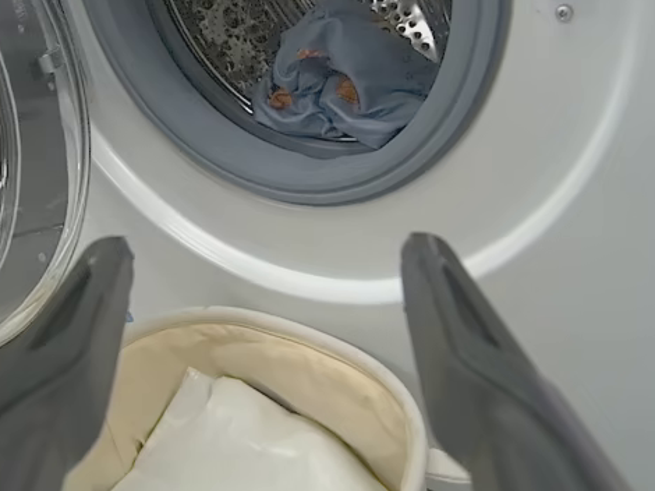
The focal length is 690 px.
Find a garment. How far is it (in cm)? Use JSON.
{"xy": [346, 84], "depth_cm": 56.4}
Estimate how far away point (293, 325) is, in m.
0.580
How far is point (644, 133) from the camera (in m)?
0.356
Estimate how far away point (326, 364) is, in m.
0.550
